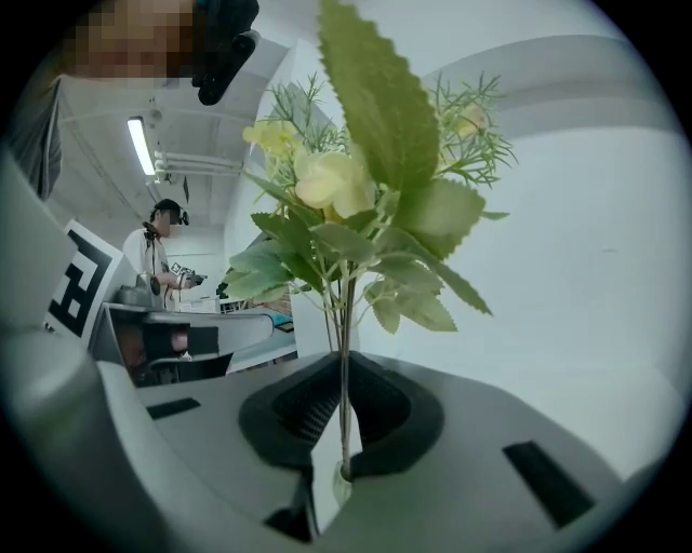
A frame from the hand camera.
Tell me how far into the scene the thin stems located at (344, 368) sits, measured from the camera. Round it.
0.10 meters.
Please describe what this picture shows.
A wide-angle view shows a bunch of pale yellow flowers with green leaves standing upright close to the camera, while a person wearing a dark cap stands in a bright room in the background.
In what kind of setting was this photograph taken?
It was taken indoors, in a room with white walls.
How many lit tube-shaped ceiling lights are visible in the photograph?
One lit tube-shaped ceiling light is visible.
